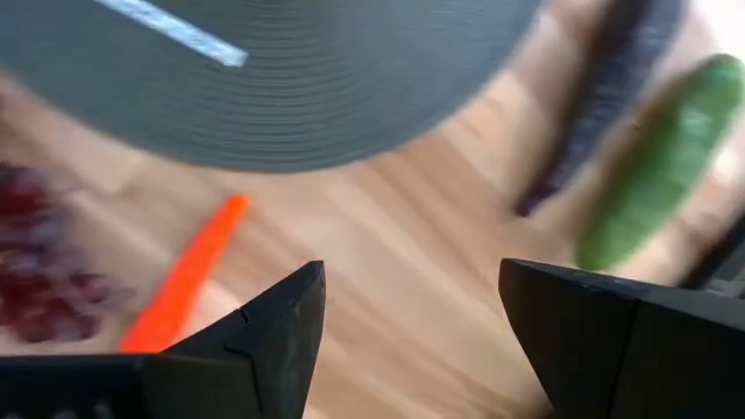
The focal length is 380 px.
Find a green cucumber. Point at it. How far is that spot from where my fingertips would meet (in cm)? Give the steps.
Where the fingertips would meet: pixel (417, 275), depth ≈ 10.9 cm
Green cucumber: pixel (658, 163), depth ≈ 23.9 cm
Ahead = object depth - fingertip depth = 23.9 - 10.9 = 13.0 cm
Right of the fingertips ≈ 16.7 cm
Down from the fingertips ≈ -4.9 cm
Straight-line distance = sqrt(ahead^2 + right^2 + down^2) = sqrt(13.0^2 + 16.7^2 + (-4.9)^2) = 21.7 cm
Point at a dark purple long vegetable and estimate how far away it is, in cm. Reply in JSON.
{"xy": [605, 99], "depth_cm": 22.7}
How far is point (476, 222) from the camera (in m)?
0.257
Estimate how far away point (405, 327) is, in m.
0.262
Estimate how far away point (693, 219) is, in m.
0.290
